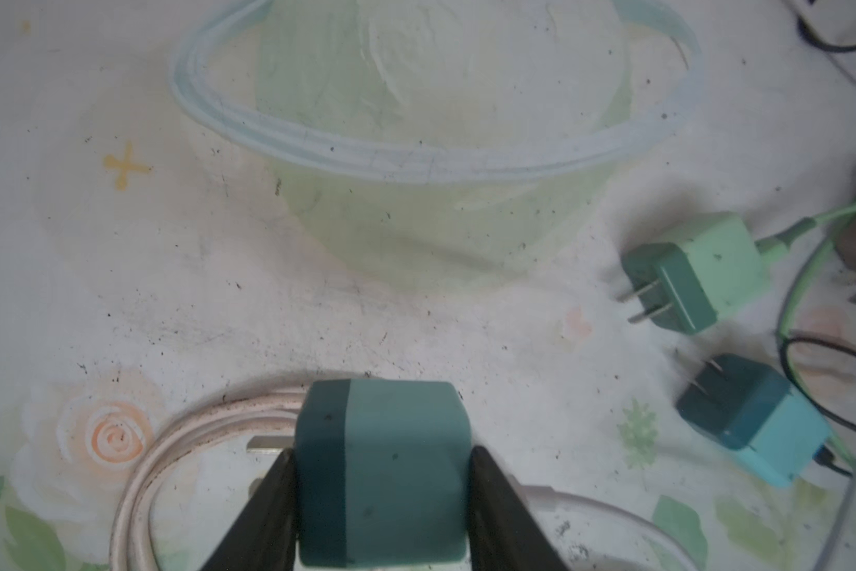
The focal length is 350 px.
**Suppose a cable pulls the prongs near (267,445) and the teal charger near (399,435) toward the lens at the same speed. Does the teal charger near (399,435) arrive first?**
yes

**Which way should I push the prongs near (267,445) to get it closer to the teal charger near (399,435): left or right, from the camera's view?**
right

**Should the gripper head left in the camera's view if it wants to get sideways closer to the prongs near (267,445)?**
yes

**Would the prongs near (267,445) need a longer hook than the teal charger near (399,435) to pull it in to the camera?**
yes

